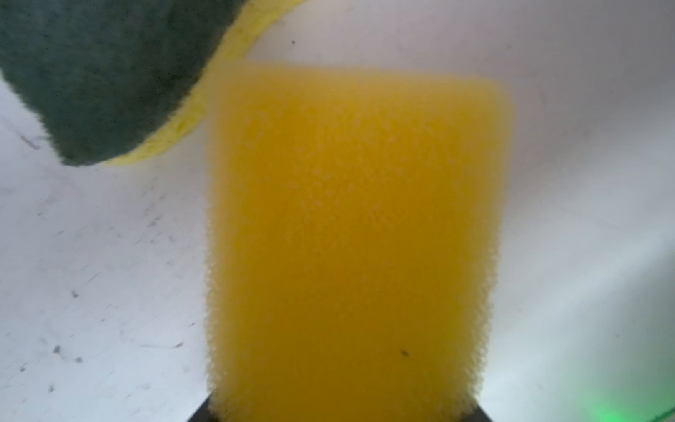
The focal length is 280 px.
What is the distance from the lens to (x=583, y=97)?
0.097 meters

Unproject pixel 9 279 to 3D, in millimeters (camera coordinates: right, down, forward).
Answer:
(-135, 27, 117)

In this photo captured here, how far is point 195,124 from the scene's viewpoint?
105 millimetres

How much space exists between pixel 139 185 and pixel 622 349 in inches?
7.69

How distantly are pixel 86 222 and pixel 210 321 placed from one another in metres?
0.061

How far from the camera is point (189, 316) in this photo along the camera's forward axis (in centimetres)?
11.4

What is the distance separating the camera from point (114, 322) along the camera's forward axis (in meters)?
0.116

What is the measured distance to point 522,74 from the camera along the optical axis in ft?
0.318

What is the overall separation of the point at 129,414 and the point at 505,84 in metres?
0.194

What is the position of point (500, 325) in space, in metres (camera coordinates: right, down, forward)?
(0.063, 0.041, 0.107)

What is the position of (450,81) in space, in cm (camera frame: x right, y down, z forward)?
(3.9, -4.2, 9.8)

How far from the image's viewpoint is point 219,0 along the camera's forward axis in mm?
80

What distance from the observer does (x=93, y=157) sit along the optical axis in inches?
3.49

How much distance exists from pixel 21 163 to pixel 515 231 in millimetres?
191

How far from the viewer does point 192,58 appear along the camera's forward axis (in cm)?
8.2

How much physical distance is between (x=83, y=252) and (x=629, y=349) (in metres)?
0.217

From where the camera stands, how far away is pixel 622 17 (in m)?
0.094

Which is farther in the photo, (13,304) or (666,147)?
(13,304)

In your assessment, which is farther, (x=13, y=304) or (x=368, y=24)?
(x=13, y=304)

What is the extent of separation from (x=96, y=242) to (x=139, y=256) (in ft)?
0.059
